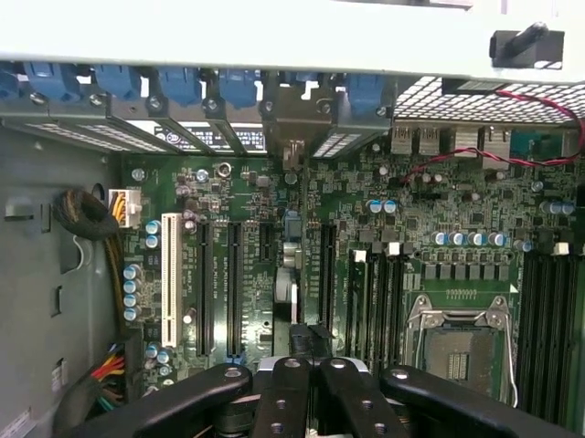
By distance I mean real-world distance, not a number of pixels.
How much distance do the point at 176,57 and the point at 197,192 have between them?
0.16 m

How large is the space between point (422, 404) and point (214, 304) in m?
0.17

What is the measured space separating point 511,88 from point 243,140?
120 millimetres

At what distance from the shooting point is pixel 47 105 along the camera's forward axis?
125 millimetres

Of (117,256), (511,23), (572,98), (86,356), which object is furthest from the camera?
(117,256)

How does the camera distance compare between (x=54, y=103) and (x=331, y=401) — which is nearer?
(x=331, y=401)

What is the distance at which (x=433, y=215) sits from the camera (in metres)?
0.24

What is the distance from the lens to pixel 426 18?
3.50 inches

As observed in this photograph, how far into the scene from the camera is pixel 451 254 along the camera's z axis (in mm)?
247

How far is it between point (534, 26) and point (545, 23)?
12 millimetres

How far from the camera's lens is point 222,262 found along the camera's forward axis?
24.0cm

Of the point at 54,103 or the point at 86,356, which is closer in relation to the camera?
the point at 54,103

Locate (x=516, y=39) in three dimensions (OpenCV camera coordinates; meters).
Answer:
(0.057, -0.046, 0.090)

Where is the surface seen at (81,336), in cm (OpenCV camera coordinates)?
(-11.9, 6.4, 20.2)

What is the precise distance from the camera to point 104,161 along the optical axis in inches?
8.82

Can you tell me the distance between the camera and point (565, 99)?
0.15m

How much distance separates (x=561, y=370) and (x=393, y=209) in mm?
171

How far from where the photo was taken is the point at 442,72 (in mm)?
91

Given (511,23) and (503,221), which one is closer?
(511,23)

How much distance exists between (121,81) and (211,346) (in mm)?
181

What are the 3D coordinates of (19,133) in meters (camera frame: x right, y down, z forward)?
(-0.114, -0.038, 0.149)

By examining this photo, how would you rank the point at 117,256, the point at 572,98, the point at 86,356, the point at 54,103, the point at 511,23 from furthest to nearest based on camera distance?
the point at 117,256
the point at 86,356
the point at 572,98
the point at 54,103
the point at 511,23

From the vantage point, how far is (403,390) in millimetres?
96
